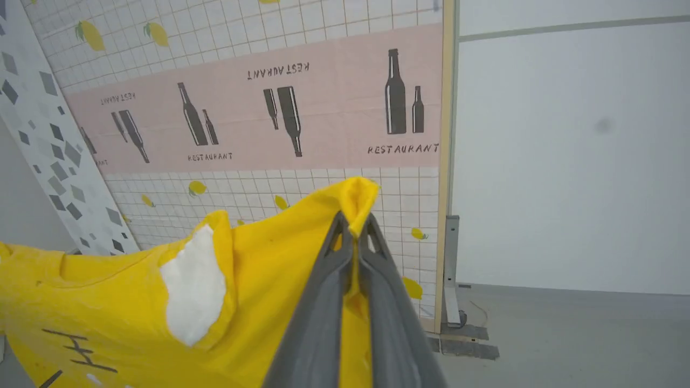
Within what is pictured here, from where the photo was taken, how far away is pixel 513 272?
93.2cm

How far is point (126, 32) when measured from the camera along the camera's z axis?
28.07 inches

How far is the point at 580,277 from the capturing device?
0.872m

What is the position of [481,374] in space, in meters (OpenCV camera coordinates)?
(0.401, 0.544, 0.775)

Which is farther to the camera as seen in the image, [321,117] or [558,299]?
[558,299]

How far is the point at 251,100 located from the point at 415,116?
1.420ft

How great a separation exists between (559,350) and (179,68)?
1.407 m

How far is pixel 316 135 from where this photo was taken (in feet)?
2.324

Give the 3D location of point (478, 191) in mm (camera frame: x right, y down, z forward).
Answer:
(420, -4, 843)

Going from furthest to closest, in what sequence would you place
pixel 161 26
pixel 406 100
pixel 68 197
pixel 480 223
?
1. pixel 68 197
2. pixel 480 223
3. pixel 161 26
4. pixel 406 100

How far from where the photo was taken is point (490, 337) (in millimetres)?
871

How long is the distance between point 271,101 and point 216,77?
0.554 ft

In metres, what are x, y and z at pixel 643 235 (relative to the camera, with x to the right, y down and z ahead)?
(0.895, 0.131, 0.761)

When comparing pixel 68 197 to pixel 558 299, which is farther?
pixel 68 197

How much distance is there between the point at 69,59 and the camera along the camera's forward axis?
803 mm

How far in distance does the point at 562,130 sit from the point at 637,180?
26.1cm

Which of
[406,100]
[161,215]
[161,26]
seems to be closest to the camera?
[406,100]

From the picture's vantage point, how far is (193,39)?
2.222 feet

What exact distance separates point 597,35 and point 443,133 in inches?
17.49

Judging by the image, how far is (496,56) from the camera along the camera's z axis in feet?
2.243

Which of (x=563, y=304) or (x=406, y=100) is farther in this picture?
(x=563, y=304)

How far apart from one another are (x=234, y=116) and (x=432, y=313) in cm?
85.8

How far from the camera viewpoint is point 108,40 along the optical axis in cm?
73.9
